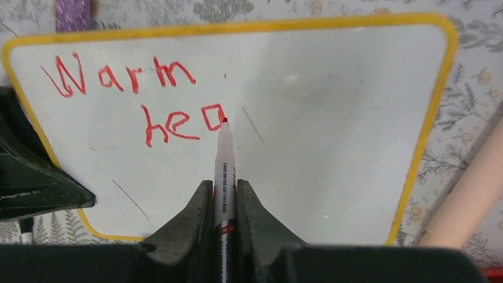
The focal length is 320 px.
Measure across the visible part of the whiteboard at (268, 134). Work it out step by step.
Physical span ≈ 29.8 cm
Endpoints: (45, 146), (430, 127)
Span in the image = √((430 − 45)² + (146 − 127)²) = 385 px
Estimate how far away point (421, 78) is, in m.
0.196
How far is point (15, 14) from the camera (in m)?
0.448
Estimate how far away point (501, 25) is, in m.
0.343
